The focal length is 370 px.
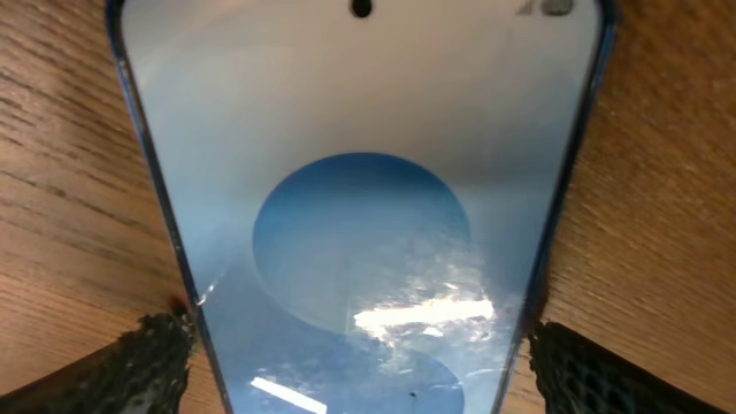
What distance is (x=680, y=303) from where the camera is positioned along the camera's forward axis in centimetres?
10.0

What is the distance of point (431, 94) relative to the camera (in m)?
0.067

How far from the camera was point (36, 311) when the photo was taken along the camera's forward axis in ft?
0.308

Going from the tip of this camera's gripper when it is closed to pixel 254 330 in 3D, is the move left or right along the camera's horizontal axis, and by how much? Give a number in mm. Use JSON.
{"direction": "left", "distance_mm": 28}

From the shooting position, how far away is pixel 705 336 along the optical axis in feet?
0.352

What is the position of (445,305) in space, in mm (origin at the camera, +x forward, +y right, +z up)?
(91, 19, -24)

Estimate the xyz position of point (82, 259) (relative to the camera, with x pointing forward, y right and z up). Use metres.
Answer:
(0.087, -0.068, -0.012)

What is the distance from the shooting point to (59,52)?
66mm

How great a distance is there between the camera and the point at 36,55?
66 millimetres

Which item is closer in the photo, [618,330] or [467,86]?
[467,86]

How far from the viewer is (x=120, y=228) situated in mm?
83

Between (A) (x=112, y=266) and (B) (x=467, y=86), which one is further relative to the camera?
(A) (x=112, y=266)

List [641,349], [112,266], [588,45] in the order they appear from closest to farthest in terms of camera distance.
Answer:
[588,45], [112,266], [641,349]

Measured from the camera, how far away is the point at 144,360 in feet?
0.270

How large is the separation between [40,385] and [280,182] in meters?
0.052

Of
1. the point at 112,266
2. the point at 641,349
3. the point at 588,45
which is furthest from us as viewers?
the point at 641,349

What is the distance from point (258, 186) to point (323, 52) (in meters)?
0.029

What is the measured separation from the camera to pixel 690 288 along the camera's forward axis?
0.322 ft

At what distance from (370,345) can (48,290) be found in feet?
0.266

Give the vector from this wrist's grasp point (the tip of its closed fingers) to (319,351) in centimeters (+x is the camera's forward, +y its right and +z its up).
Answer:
(0.2, -1.2, -0.4)

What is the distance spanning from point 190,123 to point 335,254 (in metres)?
0.039

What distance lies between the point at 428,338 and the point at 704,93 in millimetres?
79

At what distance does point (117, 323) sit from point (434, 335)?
3.25 inches

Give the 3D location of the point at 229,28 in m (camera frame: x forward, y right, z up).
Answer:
(0.062, -0.023, 0.030)

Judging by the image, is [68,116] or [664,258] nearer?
[68,116]

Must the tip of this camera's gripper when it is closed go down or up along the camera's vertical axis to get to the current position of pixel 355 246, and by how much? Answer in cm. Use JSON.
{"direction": "up", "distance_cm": 2.5}

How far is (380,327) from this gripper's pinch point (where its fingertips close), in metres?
0.006
